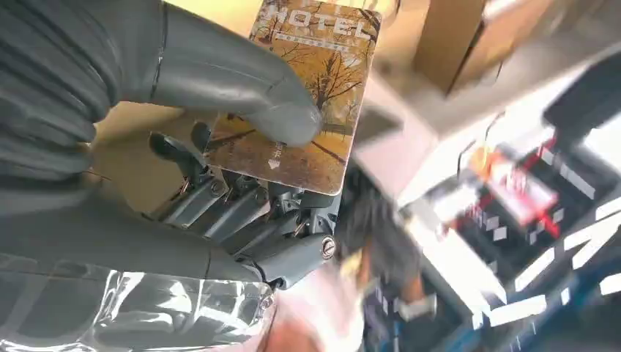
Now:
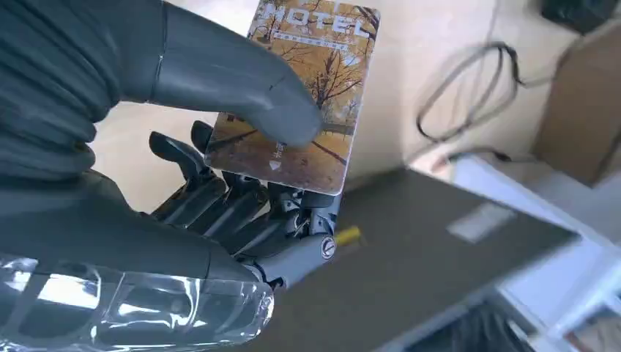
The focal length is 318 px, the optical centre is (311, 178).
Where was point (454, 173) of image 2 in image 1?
hidden
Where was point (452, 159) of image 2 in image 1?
hidden
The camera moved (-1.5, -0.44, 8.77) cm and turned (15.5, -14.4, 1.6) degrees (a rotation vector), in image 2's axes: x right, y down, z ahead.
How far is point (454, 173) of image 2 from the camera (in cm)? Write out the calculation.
Same point in image 1: hidden, so can't triangulate
Depth by eye ≈ 57.2 cm
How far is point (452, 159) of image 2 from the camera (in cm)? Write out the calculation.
Same point in image 1: hidden, so can't triangulate
Depth by eye ≈ 55.0 cm
